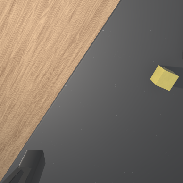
So how far is the spot at pixel (123, 86) from the block near (164, 78)?
(A) 2.5 cm
(B) 10.1 cm
(C) 1.2 cm
(D) 5.0 cm
Answer: B
Please tell me the depth of the spot at pixel (72, 82) as seen from the camera.
(A) 21.2 cm
(B) 45.0 cm
(C) 95.4 cm
Answer: B
Is the distance from the camera to the spot at pixel (123, 86) smaller than the distance from the camera to the spot at pixel (9, 42)?
(A) Yes
(B) No
Answer: A
Report the point-to-point distance between the spot at pixel (16, 160) and the spot at pixel (104, 111).
(A) 20.4 cm
(B) 12.8 cm
(C) 32.4 cm
(D) 51.5 cm
Answer: C
How far away does the block near (164, 78) sit from the point where this was shot?
(A) 26.1 cm
(B) 63.0 cm
(C) 40.5 cm
(D) 16.8 cm
Answer: C
